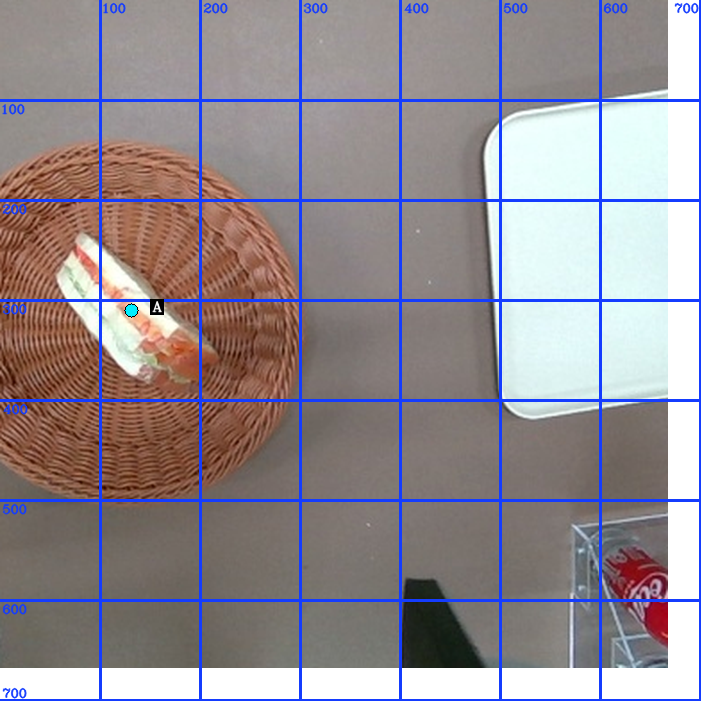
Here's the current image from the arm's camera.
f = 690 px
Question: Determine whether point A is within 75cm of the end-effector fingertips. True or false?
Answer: True.

